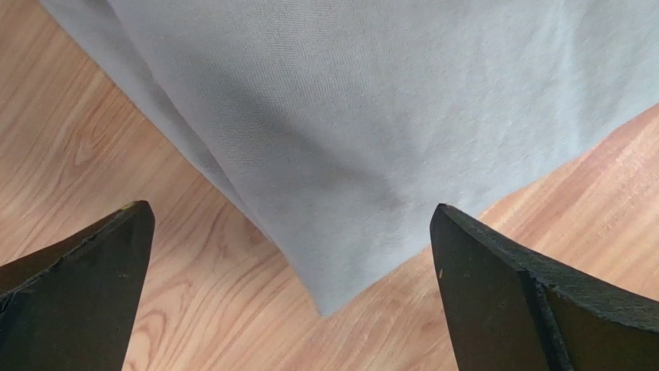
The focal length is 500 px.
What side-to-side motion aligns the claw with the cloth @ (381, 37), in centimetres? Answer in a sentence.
Laterally, the cloth @ (381, 37) lies away from the gripper tips by 3.0 cm right.
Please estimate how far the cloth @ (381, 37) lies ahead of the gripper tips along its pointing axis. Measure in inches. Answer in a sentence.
The fingertips would draw level with the cloth @ (381, 37) after a forward move of 2.4 in.
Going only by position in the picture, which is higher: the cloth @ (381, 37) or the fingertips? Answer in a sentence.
In the picture, the cloth @ (381, 37) appears higher than the fingertips.
